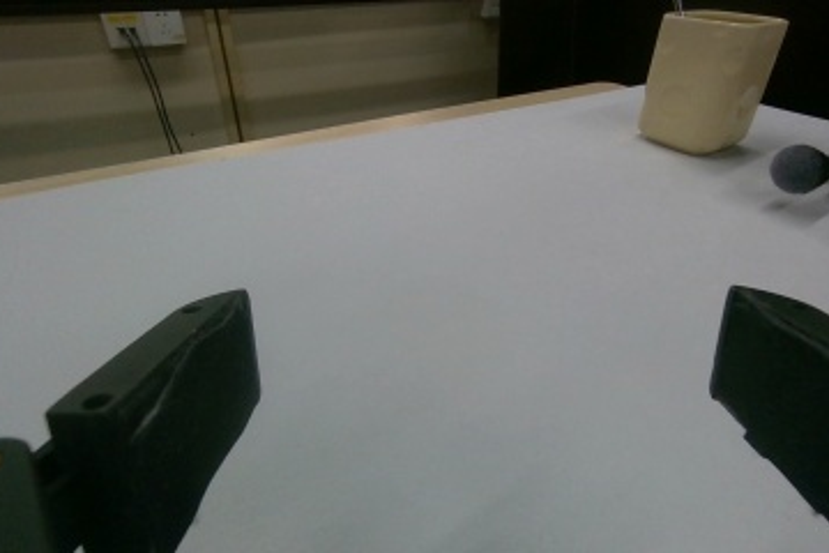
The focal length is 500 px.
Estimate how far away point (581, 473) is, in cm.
18.1
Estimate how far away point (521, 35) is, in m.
1.387
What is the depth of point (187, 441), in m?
0.069
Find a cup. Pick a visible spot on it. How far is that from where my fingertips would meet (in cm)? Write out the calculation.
Where the fingertips would meet: at (478, 310), depth ≈ 11.4 cm
Cup: at (717, 47), depth ≈ 39.8 cm
Forward = object depth − fingertip depth = 39.8 − 11.4 = 28.4 cm
Right of the fingertips ≈ 21.6 cm
Down from the fingertips ≈ -19.2 cm
Straight-line distance = √(forward² + right² + down²) = √(28.4² + 21.6² + (-19.2)²) = 40.5 cm
